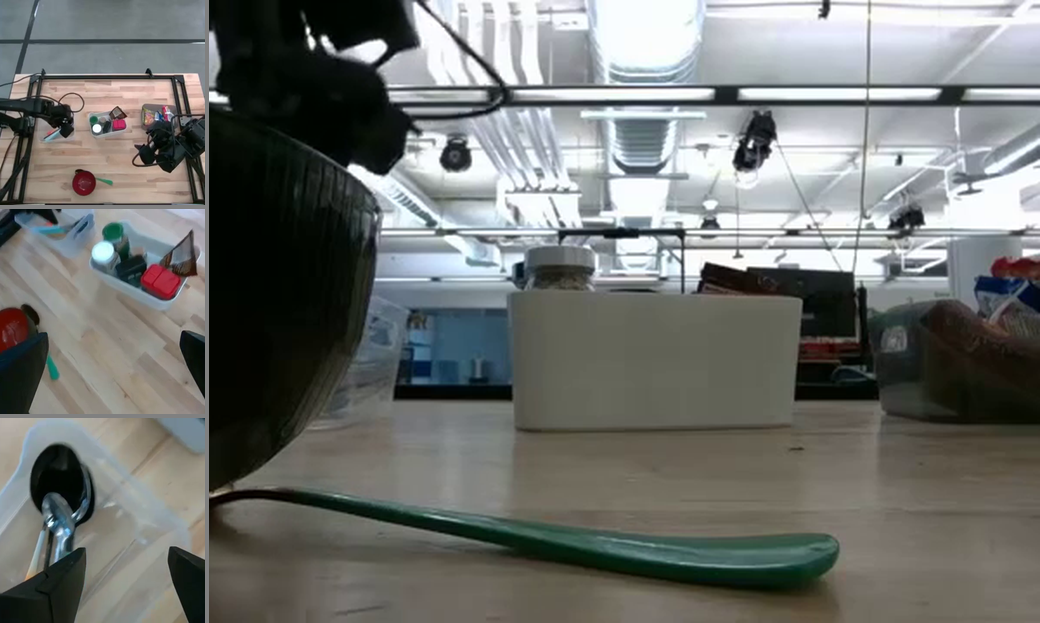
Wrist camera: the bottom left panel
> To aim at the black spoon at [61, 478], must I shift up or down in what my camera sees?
up
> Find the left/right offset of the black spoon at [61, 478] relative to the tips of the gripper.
left 4.9 centimetres
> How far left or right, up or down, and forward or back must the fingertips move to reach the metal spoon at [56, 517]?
left 5.7 centimetres / up 0.6 centimetres / forward 5.1 centimetres
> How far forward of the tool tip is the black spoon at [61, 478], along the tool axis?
5.2 centimetres
